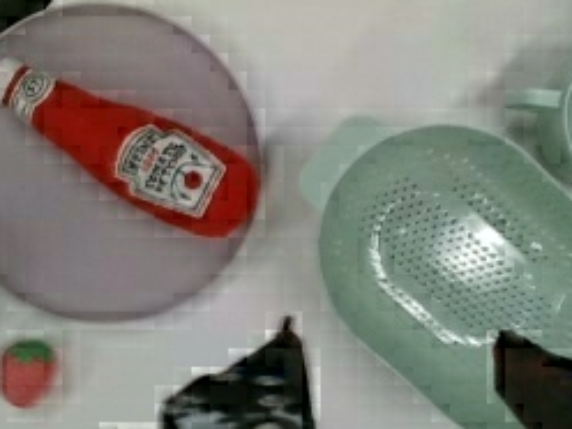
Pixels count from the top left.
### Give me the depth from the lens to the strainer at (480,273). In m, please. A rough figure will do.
0.54

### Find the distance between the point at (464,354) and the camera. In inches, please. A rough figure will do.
21

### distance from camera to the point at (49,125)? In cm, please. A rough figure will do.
52

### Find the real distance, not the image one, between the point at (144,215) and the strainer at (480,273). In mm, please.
263

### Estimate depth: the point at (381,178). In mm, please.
531

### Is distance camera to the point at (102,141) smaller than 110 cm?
Yes

